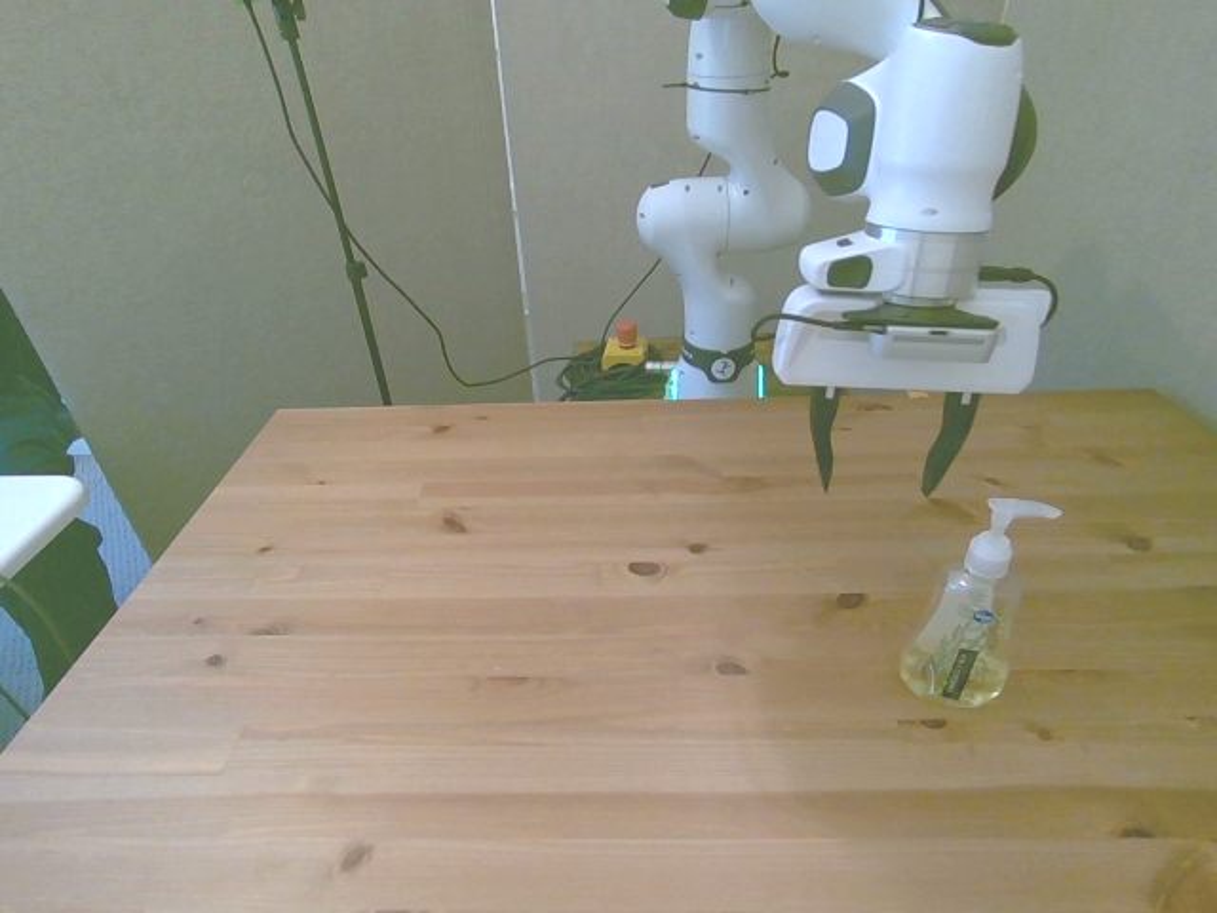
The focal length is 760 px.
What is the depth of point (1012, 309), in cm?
56.3
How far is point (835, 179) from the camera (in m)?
0.584
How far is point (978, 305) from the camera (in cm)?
56.4
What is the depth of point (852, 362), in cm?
58.9
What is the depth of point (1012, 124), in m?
0.501
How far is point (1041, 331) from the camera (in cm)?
57.0
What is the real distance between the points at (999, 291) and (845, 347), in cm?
12.0
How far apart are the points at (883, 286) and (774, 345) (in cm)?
9.5
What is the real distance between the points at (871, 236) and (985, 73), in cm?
12.0
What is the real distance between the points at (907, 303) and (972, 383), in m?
0.091
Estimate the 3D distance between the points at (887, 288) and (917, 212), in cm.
5.4
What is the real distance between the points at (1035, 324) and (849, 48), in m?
0.337
